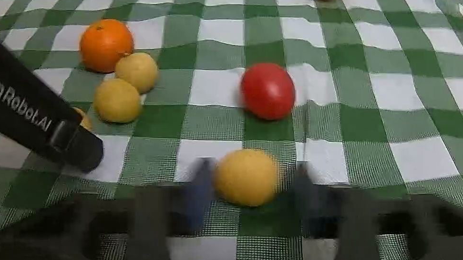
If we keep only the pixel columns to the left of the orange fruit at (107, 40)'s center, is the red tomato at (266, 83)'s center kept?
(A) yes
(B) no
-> B
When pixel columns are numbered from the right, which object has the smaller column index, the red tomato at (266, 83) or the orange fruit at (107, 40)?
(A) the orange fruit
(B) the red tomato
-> B
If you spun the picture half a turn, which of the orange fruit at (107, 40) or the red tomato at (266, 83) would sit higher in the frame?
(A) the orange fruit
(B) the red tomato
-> B
